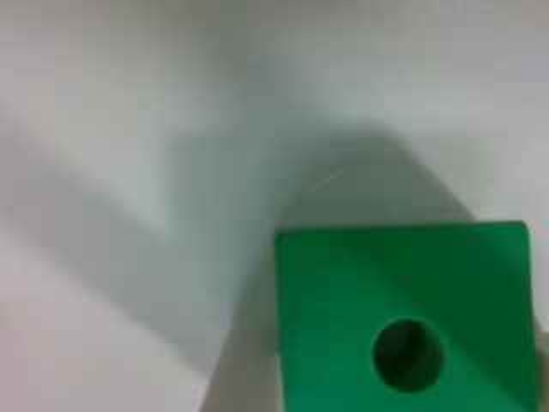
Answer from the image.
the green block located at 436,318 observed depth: 121 mm
